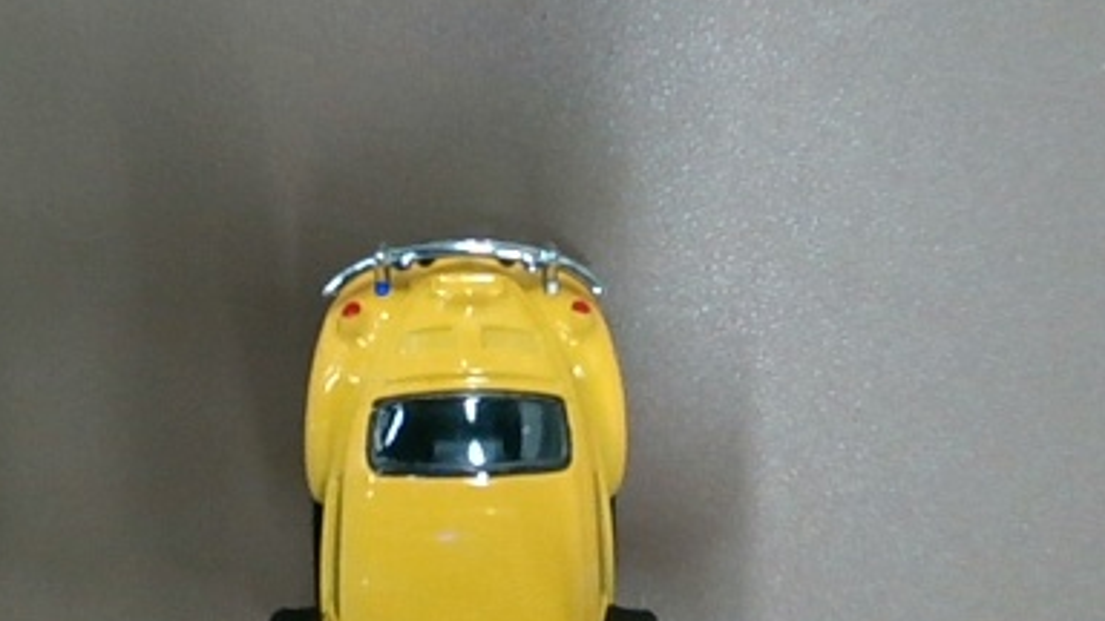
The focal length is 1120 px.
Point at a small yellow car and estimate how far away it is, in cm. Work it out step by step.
Pixel: (467, 438)
Edges: (320, 583), (611, 583)
Size in the image = 611 - 320 = 291 px
True size: about 3.7 cm
Distance = focal length * true size / size in the image = 1120 * 3.7 / 291 = 14.2 cm
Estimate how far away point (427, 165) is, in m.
0.169
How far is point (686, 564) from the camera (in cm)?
17.7
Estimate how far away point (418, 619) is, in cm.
13.9
